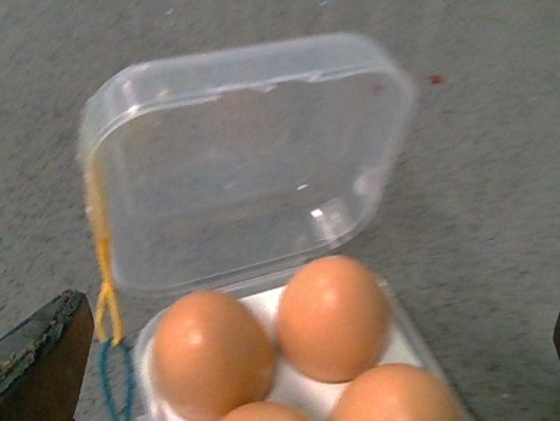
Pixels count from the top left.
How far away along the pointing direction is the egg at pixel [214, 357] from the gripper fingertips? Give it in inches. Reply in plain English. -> For the fingertips to be even with the egg at pixel [214, 357], the arm must advance 2 inches.
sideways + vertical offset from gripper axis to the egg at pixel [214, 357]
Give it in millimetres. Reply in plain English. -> The in-plane displacement from the gripper axis to the egg at pixel [214, 357] amounts to 25 millimetres left and 71 millimetres down.
